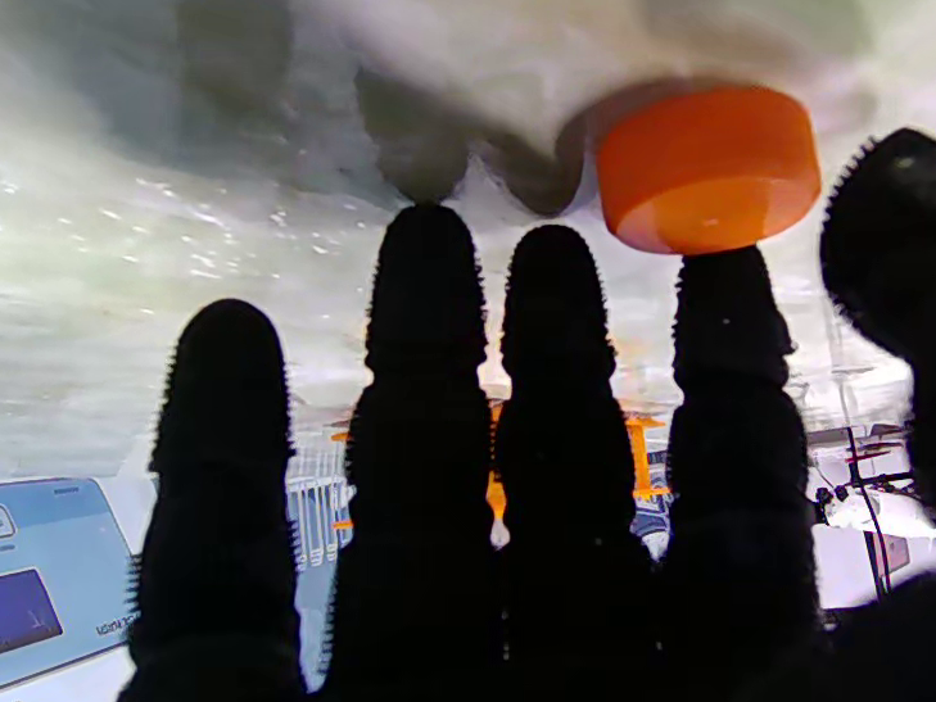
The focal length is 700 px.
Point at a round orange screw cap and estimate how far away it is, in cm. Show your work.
Position in the image: (710, 171)
Opposite edges: (599, 189), (816, 153)
Apparent size = sqrt((816 - 599)**2 + (189 - 153)**2) = 220 px
Actual size ~ 3.1 cm
Depth = focal length * actual size / apparent size = 700 * 3.1 / 220 = 9.9 cm
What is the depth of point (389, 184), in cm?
11.5
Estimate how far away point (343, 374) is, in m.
0.26
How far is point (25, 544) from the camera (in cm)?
62.3
